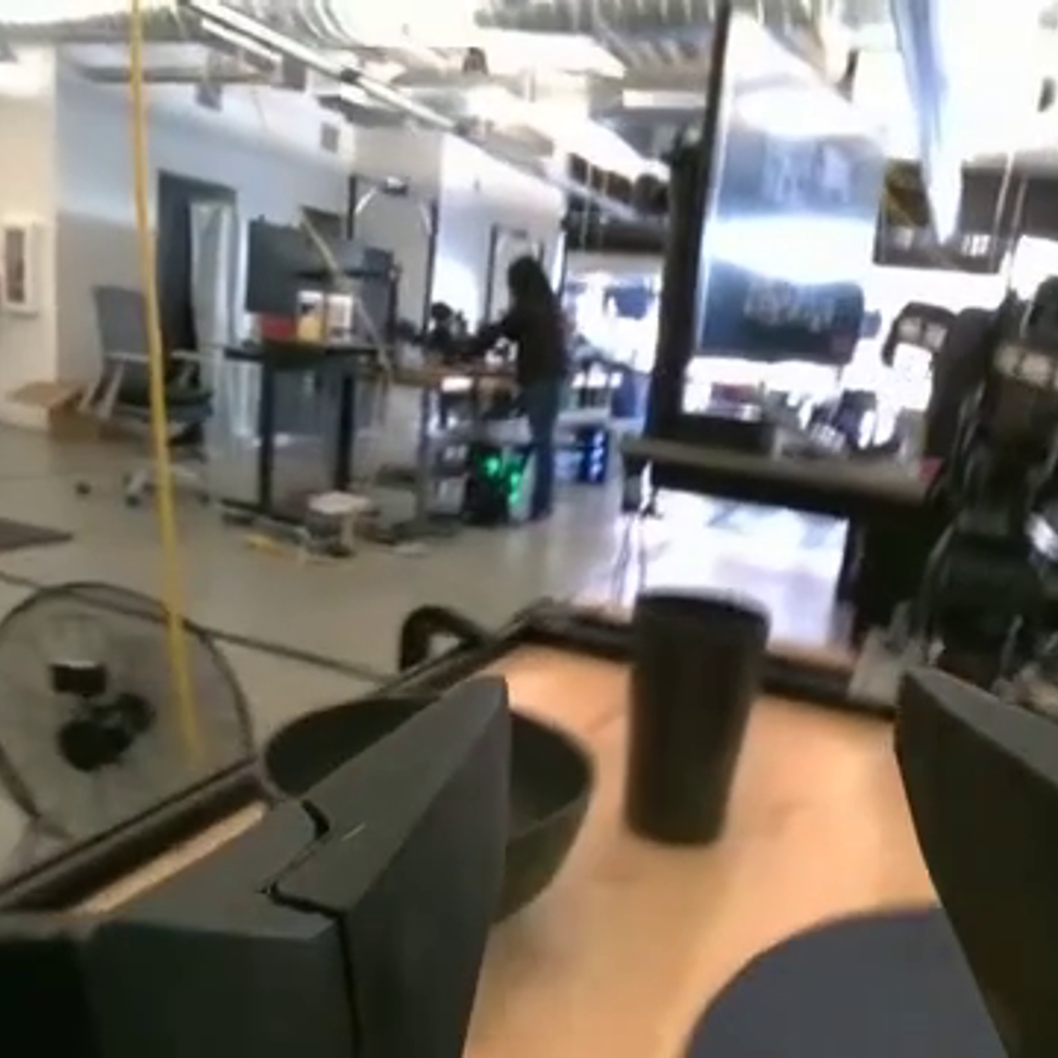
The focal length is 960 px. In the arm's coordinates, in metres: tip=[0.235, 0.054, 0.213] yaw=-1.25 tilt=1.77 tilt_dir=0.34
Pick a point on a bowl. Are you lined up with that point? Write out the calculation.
Bowl: at (336, 733)
Where the gripper would land if lowered vertically: below the image
Error right in the image ≈ -0.127 m
Error up in the image ≈ 0.349 m
Image right, in the arm's axes = (cos(yaw), sin(yaw)) = (cos(-1.25), sin(-1.25)) = (0.315, -0.949)
Image up, in the arm's axes = (-sin(yaw), cos(yaw)) = (0.949, 0.315)
Move = error right * image right + error up * image up = -0.127 * (0.315, -0.949) + 0.349 * (0.949, 0.315) = (0.291, 0.230) m
Target = tip + move = (0.235, 0.054) + (0.291, 0.230) = (0.526, 0.284) m
Length of the move = sqrt(0.291^2 + 0.230^2) = 0.371 m
Lined up (within 0.02 m)? 0.371 >= 0.02, so no
